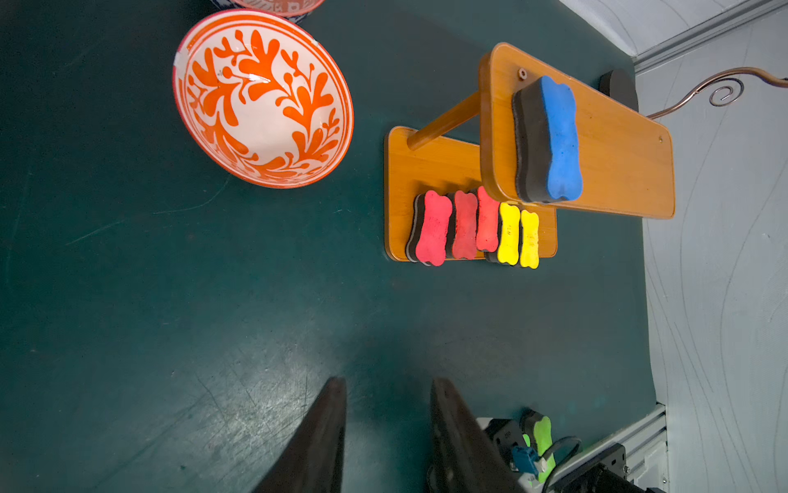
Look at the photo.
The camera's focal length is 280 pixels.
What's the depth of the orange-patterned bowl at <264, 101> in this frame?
22.5 cm
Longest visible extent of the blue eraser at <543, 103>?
7.0 cm
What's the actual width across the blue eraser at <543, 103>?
3.7 cm
